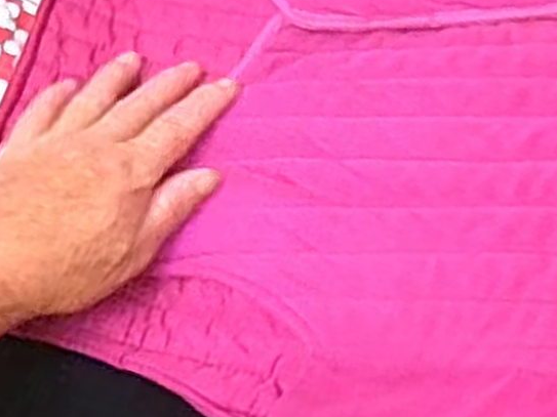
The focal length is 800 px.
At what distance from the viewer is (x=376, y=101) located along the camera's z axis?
1.486ft

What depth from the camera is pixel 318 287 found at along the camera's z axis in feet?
1.39

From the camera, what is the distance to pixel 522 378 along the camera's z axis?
385 mm

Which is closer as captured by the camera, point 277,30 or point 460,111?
point 460,111

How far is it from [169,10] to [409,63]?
0.539ft

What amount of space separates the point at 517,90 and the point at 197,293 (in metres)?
0.21

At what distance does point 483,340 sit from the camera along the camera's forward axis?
394mm

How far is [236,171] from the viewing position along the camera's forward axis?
1.511 ft

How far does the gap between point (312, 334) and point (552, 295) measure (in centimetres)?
12.3

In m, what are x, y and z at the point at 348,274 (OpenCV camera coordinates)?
(0.037, 0.034, 0.422)

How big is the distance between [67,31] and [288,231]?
19.2 centimetres

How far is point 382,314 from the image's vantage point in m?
0.41

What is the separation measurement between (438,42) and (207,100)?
0.442 feet

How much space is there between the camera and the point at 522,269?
1.285ft

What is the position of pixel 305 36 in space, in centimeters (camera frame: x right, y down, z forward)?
(1.7, -10.1, 47.6)

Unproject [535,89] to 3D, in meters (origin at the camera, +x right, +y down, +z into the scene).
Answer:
(0.141, -0.065, 0.421)

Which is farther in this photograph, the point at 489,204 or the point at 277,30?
the point at 277,30

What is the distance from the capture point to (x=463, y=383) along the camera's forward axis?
1.298 feet

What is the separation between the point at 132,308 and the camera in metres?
0.46

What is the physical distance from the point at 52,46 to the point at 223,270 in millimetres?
179
